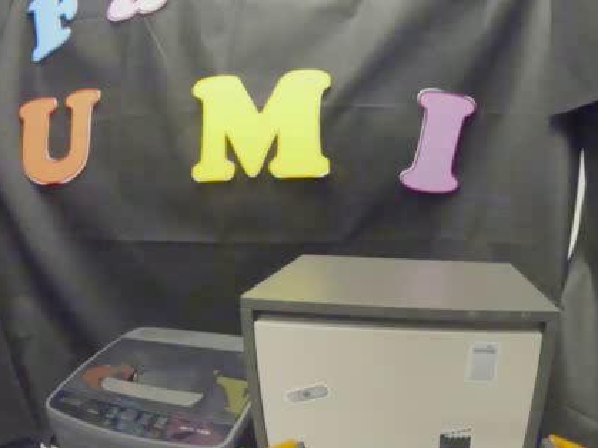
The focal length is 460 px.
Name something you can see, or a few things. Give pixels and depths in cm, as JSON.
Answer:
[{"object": "cabinet", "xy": [401, 434], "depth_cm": 53.8}]

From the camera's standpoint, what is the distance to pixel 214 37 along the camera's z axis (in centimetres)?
114.6

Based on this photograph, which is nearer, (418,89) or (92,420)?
(92,420)

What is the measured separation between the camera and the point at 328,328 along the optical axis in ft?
1.745

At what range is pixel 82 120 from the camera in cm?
123.2

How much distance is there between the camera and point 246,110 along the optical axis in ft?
3.784

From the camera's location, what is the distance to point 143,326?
1.278m

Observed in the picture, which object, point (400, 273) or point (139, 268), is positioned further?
point (139, 268)

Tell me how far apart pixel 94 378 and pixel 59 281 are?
63.5 cm

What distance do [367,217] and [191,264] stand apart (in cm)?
49.3

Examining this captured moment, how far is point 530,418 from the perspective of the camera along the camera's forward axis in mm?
493

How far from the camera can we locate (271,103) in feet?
3.748

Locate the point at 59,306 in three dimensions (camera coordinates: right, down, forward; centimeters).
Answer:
(-79.4, 26.4, 130.8)

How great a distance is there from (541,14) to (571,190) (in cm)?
56.2

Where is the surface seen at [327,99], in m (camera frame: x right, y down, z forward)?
(0.057, -0.358, 1.120)

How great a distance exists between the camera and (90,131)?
1.232m

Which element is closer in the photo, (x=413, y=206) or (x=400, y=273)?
(x=400, y=273)

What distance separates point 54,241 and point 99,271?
0.648ft
